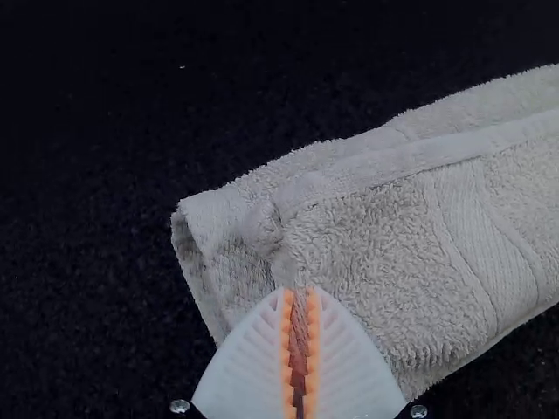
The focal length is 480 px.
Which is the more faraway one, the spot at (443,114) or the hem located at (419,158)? spot at (443,114)
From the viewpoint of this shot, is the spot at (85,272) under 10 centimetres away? No.
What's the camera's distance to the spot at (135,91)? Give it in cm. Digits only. 20.3
